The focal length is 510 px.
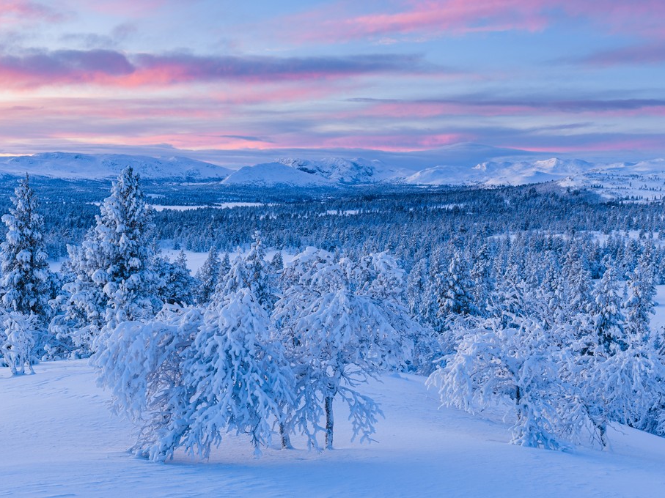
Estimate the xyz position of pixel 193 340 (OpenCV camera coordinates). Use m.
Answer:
(-3.74, 2.49, 13.81)

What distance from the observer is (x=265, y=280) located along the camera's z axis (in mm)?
39772

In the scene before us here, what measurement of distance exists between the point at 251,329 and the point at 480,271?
56.3m

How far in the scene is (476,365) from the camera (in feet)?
62.8

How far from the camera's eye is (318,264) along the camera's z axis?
15.4 metres

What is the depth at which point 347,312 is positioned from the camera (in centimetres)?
1410

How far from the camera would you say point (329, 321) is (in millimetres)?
14118

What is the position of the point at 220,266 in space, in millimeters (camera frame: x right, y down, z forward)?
(-15302, 2386, 70071)

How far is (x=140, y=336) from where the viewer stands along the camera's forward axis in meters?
12.9

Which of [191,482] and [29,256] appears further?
[29,256]

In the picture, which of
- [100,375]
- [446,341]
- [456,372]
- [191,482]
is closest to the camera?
[191,482]

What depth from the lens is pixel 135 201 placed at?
100 feet

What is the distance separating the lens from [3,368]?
31.8 m

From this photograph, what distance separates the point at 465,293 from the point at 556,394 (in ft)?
78.0

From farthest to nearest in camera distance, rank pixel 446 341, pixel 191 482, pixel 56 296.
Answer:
pixel 56 296 > pixel 446 341 > pixel 191 482

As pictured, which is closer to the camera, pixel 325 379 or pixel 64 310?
pixel 325 379

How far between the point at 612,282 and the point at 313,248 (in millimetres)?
30627

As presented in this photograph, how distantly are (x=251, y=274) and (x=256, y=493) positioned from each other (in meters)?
27.9

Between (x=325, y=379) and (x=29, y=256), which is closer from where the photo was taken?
(x=325, y=379)

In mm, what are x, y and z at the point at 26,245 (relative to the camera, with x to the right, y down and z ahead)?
(-20429, -209, 34829)

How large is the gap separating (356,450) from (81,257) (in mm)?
25659

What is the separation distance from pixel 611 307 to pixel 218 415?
3267cm

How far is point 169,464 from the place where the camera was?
12921mm
